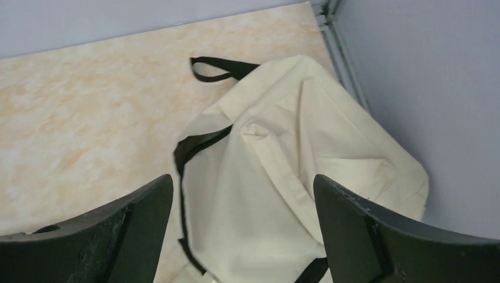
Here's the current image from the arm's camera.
In this picture, how far from the camera is the bag at pixel (285, 131), in cm? Roughly is fine.

49 cm

Please find the distance between the strap at pixel (238, 69) and the gripper's fingertips. Measure in cm. Roughly is fine.

41 cm

Looking at this frame, should the TCP go left to align with the bag at pixel (285, 131)? Yes or no?

no

